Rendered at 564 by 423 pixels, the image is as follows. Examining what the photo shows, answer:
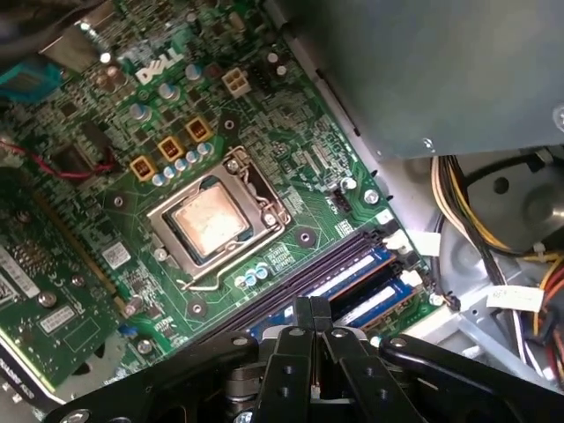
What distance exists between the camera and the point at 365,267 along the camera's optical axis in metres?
0.171

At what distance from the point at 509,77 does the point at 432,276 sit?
149 millimetres

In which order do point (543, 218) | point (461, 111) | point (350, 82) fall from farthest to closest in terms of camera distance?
point (543, 218) > point (350, 82) > point (461, 111)

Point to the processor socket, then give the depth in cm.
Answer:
(212, 221), 19.2 cm

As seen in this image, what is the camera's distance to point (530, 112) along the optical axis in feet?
0.243

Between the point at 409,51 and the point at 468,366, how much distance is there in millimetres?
92

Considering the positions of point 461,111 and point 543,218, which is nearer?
point 461,111

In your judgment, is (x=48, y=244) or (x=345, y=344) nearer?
(x=345, y=344)

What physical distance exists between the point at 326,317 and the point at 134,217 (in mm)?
121

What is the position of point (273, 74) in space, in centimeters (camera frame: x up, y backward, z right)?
(7.6, -18.7, -0.5)

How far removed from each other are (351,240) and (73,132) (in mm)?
164

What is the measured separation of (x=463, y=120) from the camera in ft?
0.325

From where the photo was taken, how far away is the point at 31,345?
133 mm

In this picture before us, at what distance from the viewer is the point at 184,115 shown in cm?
18.9

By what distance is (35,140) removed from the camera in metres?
0.189

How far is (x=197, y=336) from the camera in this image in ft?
0.659

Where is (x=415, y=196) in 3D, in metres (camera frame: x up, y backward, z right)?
(0.011, -0.207, 0.079)

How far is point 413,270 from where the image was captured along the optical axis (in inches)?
7.18
